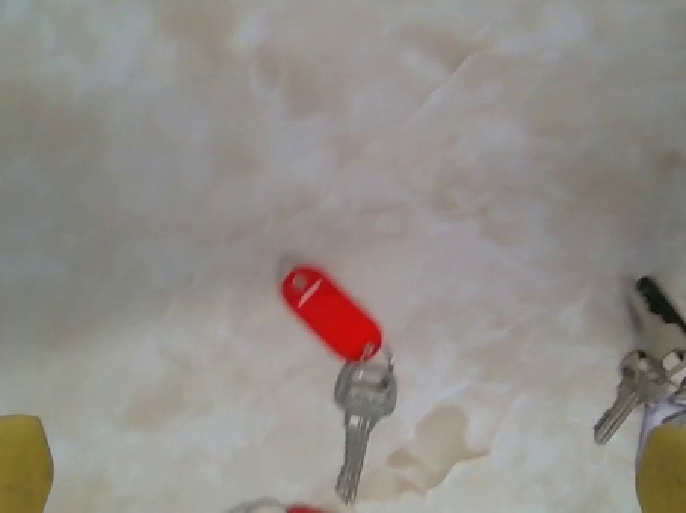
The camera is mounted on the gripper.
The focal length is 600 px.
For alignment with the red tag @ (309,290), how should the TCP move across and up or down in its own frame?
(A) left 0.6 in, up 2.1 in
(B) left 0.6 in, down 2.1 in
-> (B)
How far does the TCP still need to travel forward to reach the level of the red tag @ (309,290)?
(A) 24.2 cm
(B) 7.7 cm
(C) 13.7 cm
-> (C)
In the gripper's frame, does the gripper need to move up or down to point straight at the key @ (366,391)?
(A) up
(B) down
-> (B)
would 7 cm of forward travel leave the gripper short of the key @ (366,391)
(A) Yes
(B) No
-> (A)
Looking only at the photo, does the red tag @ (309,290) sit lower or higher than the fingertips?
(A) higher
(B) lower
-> (A)
